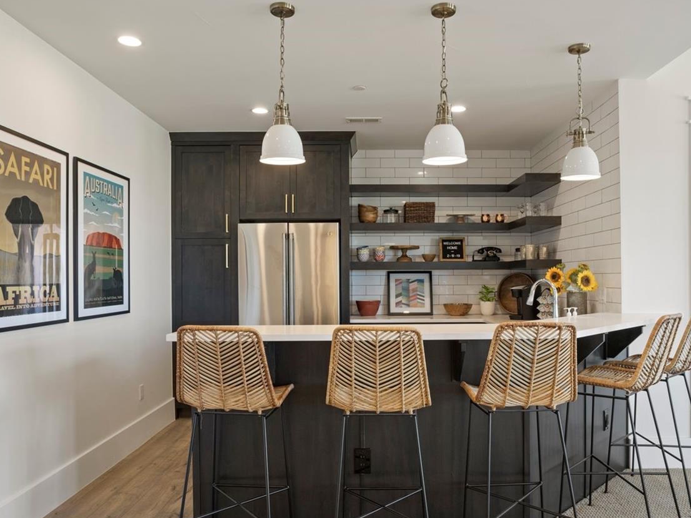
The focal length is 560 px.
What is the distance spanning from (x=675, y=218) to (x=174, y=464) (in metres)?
3.69

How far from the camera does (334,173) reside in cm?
495

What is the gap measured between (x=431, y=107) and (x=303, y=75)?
1071 millimetres

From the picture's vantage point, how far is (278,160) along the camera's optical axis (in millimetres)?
2616

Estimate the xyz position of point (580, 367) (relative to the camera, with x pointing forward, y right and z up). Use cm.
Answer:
(321, 139, -64)

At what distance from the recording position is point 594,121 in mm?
4018

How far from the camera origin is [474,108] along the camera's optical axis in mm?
4218

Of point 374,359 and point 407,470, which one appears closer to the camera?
point 374,359

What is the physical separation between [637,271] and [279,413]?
247 cm

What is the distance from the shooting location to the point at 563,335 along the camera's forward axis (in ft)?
7.26

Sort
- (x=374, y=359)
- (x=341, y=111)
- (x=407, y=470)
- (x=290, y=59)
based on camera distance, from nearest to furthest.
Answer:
(x=374, y=359)
(x=407, y=470)
(x=290, y=59)
(x=341, y=111)

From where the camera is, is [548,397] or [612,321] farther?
[612,321]

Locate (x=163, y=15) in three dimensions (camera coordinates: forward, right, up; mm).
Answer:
(2820, -872, 1169)

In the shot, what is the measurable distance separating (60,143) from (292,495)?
233 centimetres

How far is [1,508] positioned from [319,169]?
3.32 metres

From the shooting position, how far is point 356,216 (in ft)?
18.3

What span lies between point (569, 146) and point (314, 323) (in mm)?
2564

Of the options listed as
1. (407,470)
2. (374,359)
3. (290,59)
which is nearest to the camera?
(374,359)

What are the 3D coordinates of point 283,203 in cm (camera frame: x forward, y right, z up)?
(495, -54, 48)

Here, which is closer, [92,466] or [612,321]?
[612,321]

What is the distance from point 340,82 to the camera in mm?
3707

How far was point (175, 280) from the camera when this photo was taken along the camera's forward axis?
5.02 m

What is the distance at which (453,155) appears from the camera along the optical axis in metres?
2.50
